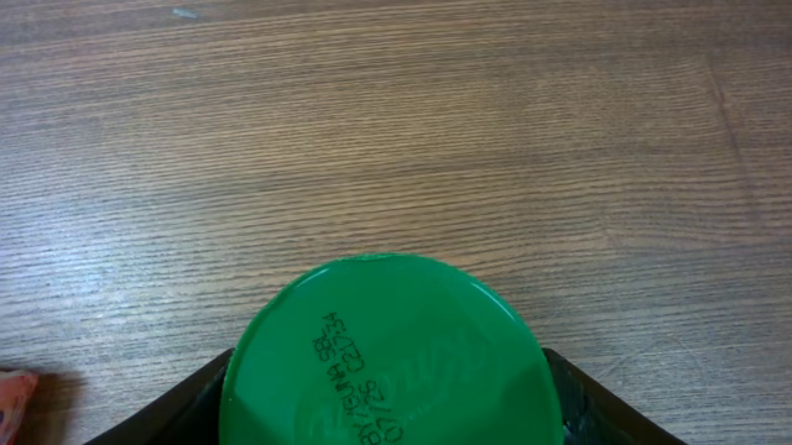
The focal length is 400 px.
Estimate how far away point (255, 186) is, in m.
0.190
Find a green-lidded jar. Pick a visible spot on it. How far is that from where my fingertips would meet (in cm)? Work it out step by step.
Where the fingertips would meet: at (391, 368), depth ≈ 9.5 cm
Green-lidded jar: at (389, 356), depth ≈ 7.1 cm
Forward = object depth - fingertip depth = 7.1 - 9.5 = -2.4 cm
Right of the fingertips ≈ 0.0 cm
Down from the fingertips ≈ -1.1 cm
Total distance = √(forward² + right² + down²) = √((-2.4)² + 0.0² + (-1.1)²) = 2.6 cm
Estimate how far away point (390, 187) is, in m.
0.190
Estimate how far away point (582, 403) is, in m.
0.070
